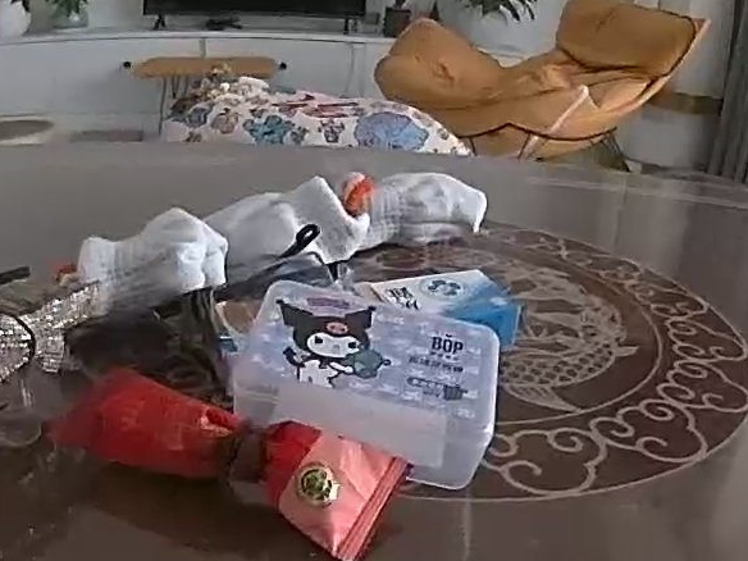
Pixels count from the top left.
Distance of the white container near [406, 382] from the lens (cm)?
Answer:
Maybe 27.5 cm.
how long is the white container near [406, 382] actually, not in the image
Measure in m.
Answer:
Probably 0.091 m.
